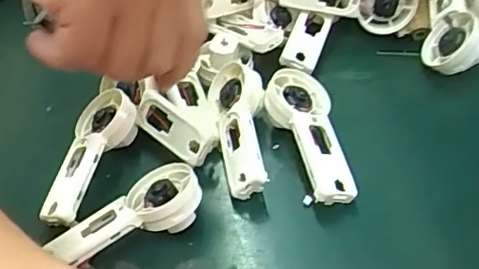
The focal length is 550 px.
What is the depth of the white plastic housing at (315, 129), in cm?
32.3
